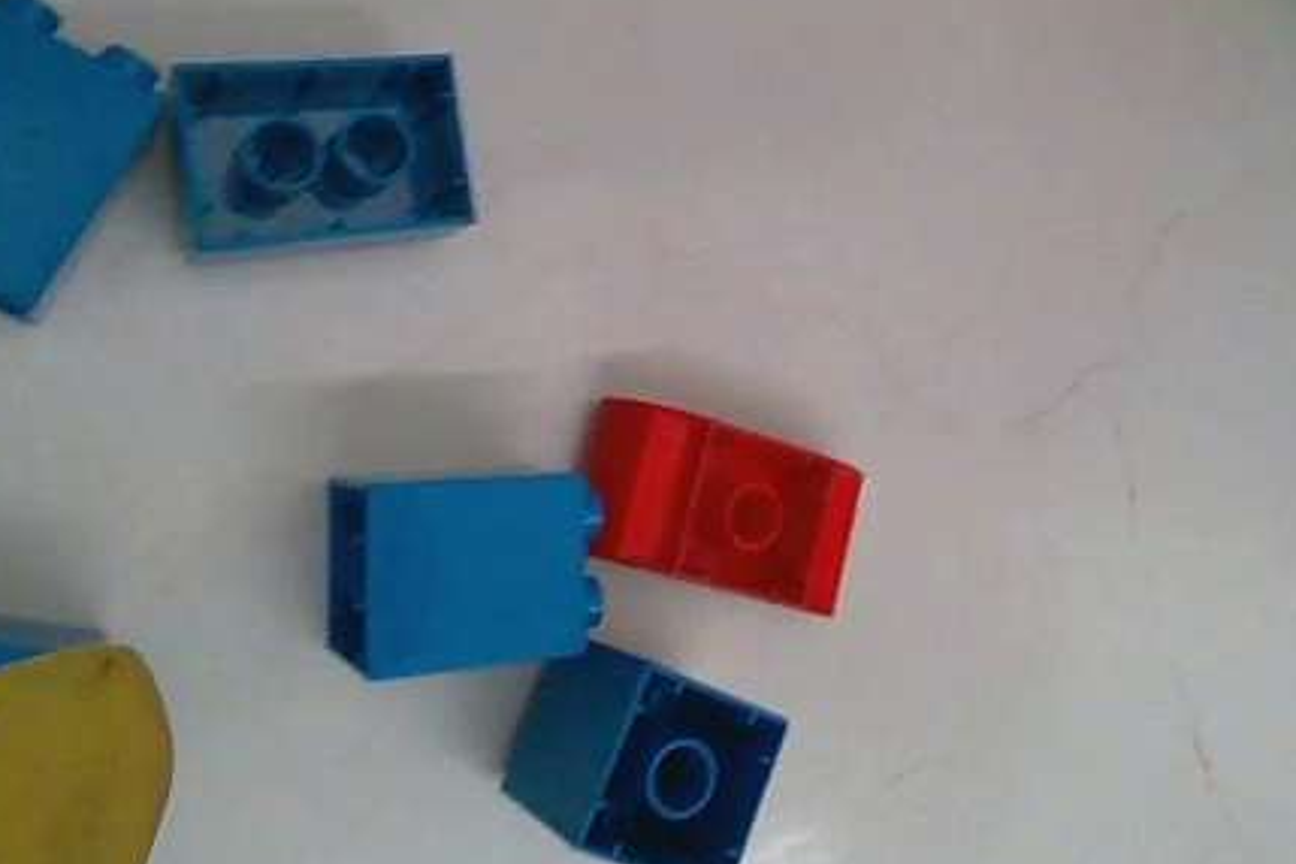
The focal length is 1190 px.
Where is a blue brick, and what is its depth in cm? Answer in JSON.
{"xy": [644, 762], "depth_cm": 20.2}
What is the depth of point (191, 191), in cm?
19.3
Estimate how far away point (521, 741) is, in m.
0.226
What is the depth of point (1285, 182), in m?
0.371
